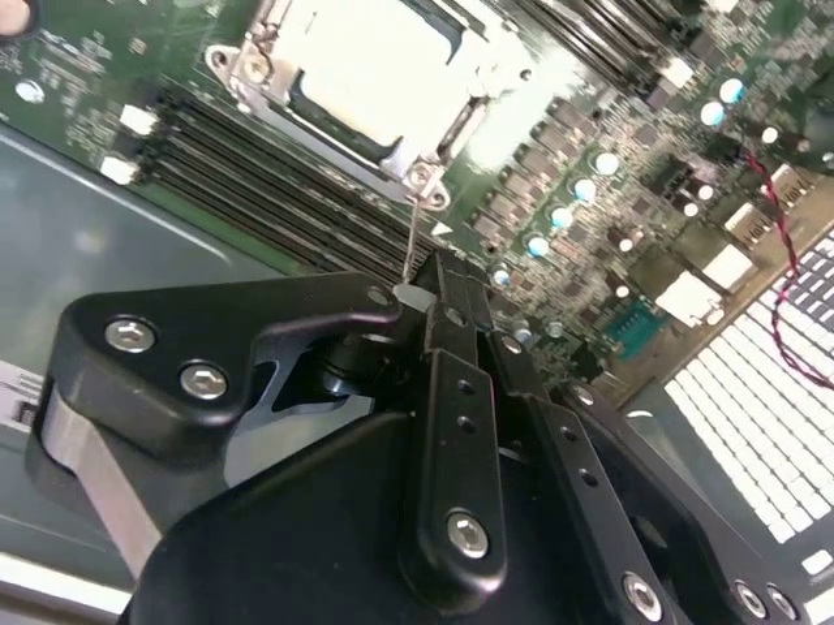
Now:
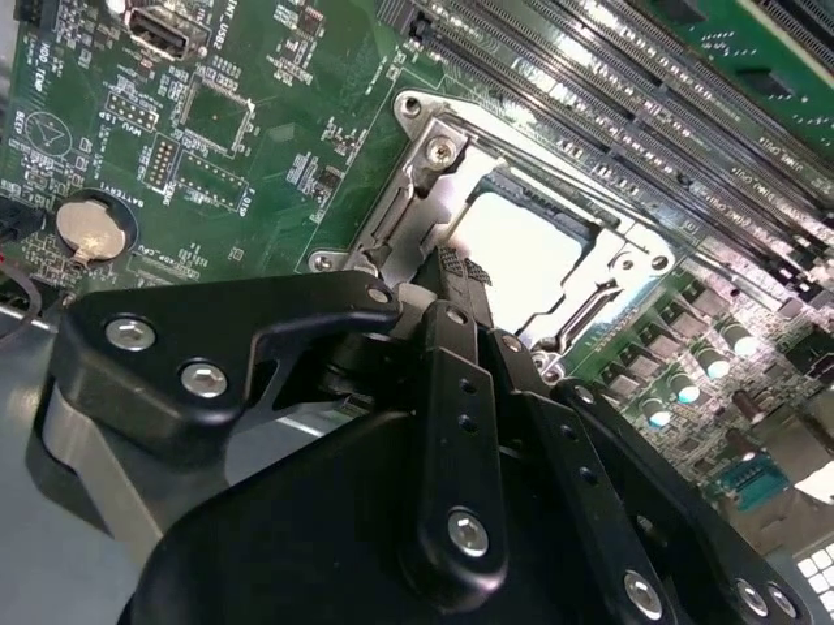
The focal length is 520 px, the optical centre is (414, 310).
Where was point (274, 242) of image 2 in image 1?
[173, 35]
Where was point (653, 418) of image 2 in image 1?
[532, 244]
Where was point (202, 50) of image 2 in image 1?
out of view
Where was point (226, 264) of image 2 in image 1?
[128, 58]
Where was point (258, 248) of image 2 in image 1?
[158, 40]
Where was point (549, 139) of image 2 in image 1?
out of view
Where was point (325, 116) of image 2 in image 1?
out of view
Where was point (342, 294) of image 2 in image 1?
on the gripper
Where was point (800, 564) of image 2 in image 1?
[667, 387]
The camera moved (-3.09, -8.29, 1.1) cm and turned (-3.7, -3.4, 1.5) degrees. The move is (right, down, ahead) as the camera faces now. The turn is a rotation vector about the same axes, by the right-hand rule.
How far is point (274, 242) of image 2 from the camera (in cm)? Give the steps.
In image 1: (173, 35)
Lens distortion: small
With the camera's turn undone = (173, 35) rotated by (3.7, 3.4, -1.5) degrees = (194, 5)
Parallax in y = 5 − 242 = -237 px
Pixels from centre = 5 − 310 = -305 px
Depth = (focal length × move down − pixels from centre × move ahead) / parallax = (520 × (-8.29) − (-305) × 1.1) / (-237) = (-4310.8 − (-335.5)) / (-237) = -3975.3 / (-237) = 16.8 cm
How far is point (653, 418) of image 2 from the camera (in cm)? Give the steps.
In image 1: (532, 244)
Lens distortion: small
With the camera's turn undone = (532, 244) rotated by (3.7, 3.4, -1.5) degrees = (564, 205)
Parallax in y = 205 − 418 = -213 px
Pixels from centre = 205 − 310 = -105 px
Depth = (focal length × move down − pixels from centre × move ahead) / parallax = (520 × (-8.29) − (-105) × 1.1) / (-213) = (-4310.8 − (-115.5)) / (-213) = -4195.3 / (-213) = 19.7 cm
